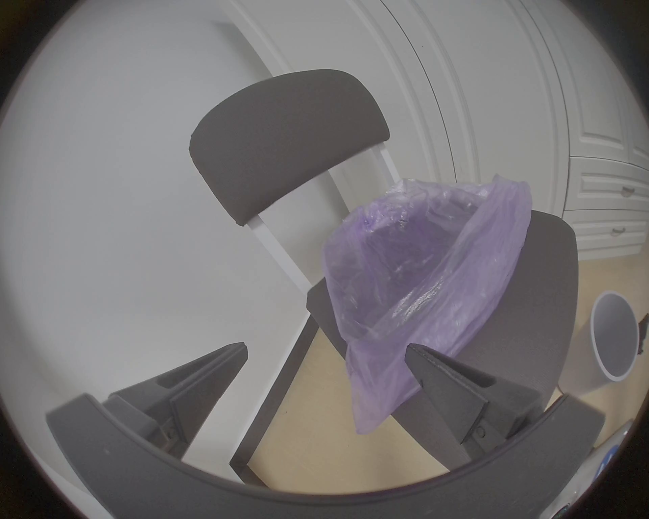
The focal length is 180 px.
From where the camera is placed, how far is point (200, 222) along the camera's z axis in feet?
1.446

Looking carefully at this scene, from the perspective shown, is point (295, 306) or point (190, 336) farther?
point (295, 306)

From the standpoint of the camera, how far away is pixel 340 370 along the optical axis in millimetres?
595

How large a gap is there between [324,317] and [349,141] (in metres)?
0.323

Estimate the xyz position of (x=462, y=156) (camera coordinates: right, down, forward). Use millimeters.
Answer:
(384, -290, 362)

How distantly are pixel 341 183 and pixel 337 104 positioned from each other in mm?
346

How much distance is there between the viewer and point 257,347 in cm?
56.1

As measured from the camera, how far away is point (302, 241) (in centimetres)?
76.7

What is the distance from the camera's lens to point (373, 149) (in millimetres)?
366

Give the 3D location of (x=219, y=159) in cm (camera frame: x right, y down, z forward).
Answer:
(-15.3, -14.7, 21.1)

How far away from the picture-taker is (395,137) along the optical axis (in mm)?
415

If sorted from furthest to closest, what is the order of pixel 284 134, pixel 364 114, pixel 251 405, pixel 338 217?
pixel 338 217 → pixel 251 405 → pixel 364 114 → pixel 284 134

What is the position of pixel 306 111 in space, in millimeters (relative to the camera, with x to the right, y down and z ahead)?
(-31, -258, 244)

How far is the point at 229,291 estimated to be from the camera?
506mm

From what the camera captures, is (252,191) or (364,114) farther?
(364,114)

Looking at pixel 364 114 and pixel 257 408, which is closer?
pixel 364 114

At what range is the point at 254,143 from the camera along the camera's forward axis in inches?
8.86

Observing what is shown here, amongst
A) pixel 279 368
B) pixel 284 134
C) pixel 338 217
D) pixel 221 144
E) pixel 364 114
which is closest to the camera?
pixel 221 144

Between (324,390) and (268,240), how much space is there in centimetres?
59.1

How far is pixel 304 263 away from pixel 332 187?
426 mm

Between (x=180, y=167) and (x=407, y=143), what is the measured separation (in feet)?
2.156

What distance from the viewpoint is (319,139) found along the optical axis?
267mm

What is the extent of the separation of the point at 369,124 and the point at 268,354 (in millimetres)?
763
